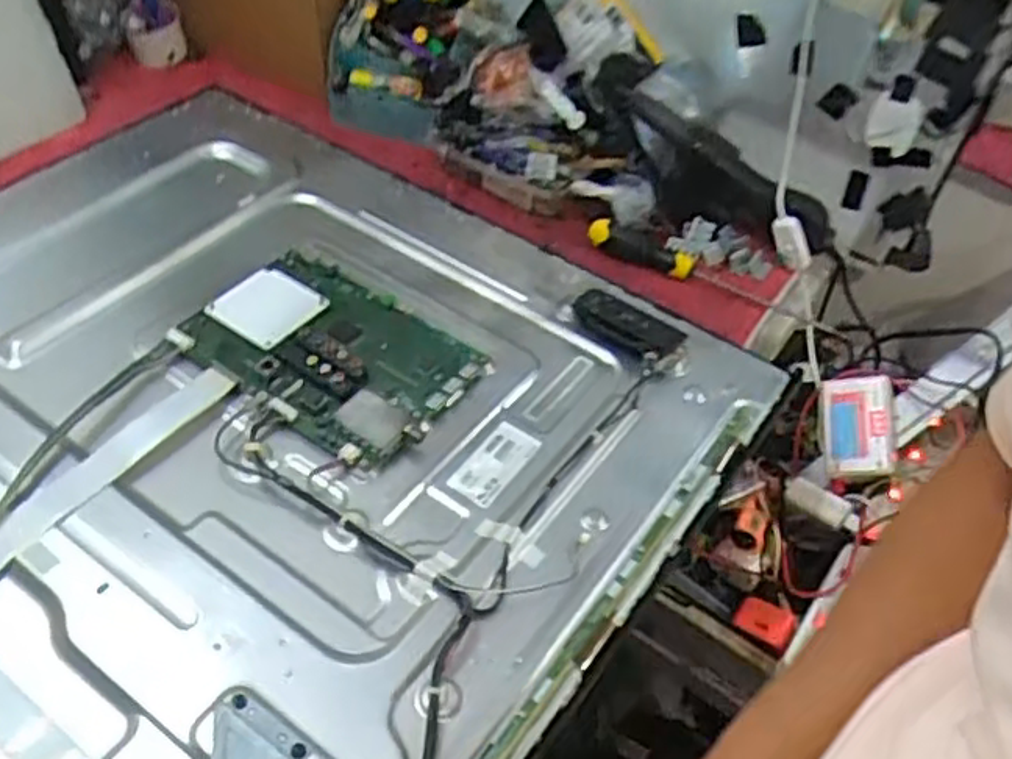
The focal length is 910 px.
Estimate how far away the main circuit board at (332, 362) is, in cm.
73.6
